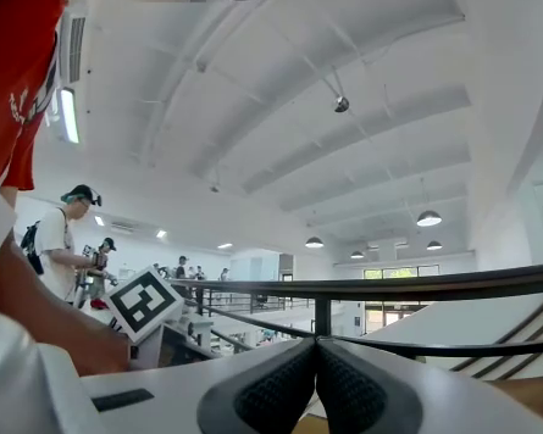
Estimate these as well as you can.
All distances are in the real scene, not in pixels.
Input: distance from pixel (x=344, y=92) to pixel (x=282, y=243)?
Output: 4.19 metres.
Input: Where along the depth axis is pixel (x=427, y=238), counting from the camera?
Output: 4.64 metres.
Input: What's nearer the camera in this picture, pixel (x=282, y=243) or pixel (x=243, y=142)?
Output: Pixel (x=243, y=142).
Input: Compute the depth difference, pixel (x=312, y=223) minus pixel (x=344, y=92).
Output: 3.50 metres.
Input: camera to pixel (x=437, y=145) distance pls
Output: 2.68 metres.
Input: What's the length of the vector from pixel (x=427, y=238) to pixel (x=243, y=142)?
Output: 6.09 metres.
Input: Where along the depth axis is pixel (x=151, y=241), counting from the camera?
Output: 4.51 metres.
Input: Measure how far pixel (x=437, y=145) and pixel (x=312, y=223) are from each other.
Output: 4.14 metres.
